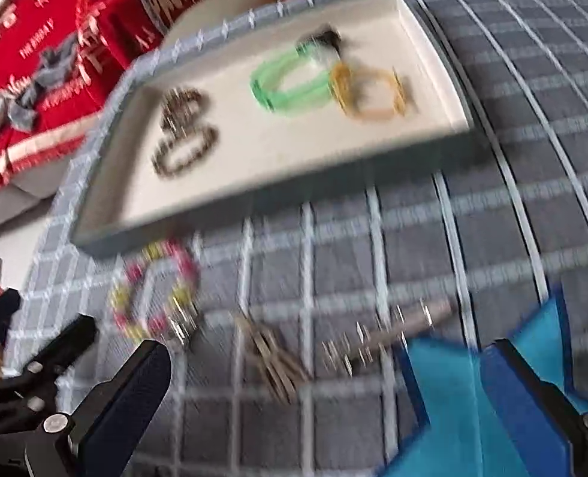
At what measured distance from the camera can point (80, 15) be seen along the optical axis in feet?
2.758

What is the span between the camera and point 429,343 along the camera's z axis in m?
0.155

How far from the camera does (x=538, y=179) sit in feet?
0.554

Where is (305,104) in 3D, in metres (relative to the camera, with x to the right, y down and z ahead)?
(0.007, -0.101, 0.266)

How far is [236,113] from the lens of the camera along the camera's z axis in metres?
0.295

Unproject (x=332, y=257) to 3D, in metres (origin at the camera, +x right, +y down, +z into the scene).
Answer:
(0.021, 0.010, 0.197)

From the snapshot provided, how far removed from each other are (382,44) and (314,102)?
0.282ft

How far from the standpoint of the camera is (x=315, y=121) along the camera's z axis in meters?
0.252

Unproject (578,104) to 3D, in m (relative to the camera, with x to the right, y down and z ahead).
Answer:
(0.186, -0.090, 0.178)

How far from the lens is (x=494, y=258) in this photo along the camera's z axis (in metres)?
0.160

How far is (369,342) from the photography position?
0.165m

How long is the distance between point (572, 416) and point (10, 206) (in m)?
2.007

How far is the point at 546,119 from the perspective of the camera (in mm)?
183

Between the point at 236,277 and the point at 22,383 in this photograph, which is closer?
the point at 22,383

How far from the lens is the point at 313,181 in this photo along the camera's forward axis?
7.76 inches

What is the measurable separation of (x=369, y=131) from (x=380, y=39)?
0.389 ft

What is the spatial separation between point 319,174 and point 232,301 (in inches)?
3.41

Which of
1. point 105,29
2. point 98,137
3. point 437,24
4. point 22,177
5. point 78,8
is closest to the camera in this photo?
point 437,24

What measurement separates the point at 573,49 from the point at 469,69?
0.100 metres

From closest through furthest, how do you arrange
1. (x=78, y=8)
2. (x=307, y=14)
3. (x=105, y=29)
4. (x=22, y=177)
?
(x=307, y=14) < (x=105, y=29) < (x=78, y=8) < (x=22, y=177)

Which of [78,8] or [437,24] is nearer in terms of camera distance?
[437,24]

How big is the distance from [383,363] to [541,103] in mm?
192
